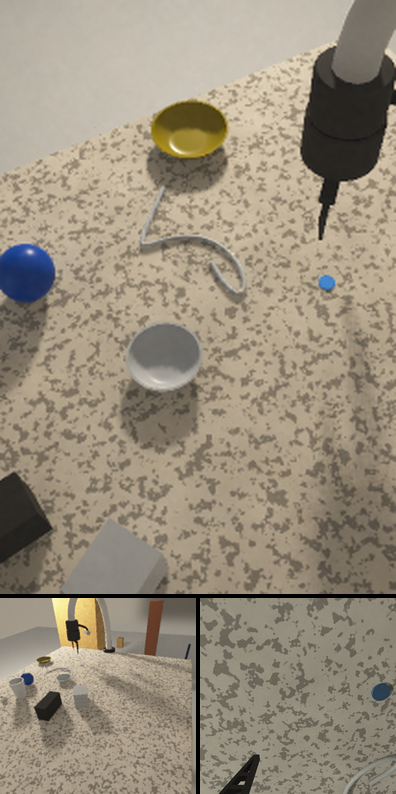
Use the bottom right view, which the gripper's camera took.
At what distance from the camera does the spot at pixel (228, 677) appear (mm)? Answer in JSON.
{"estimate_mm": 170}

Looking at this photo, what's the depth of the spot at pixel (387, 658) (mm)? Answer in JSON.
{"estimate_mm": 160}

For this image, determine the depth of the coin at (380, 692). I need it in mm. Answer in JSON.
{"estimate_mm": 172}

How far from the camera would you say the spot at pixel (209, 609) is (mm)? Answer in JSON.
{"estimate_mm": 146}

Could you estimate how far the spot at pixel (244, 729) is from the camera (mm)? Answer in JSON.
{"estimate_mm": 196}

